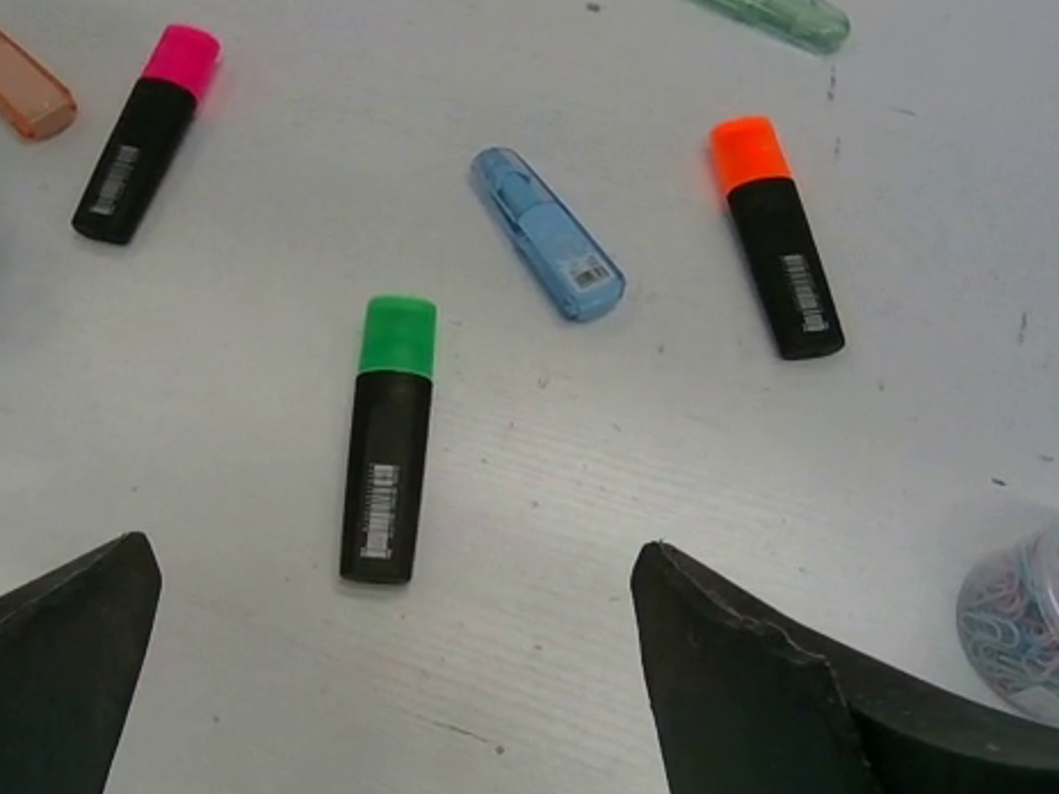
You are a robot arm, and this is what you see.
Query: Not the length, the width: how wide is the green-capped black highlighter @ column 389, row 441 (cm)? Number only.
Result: 2.6
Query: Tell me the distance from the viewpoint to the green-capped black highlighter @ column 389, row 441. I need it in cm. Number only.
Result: 30.5
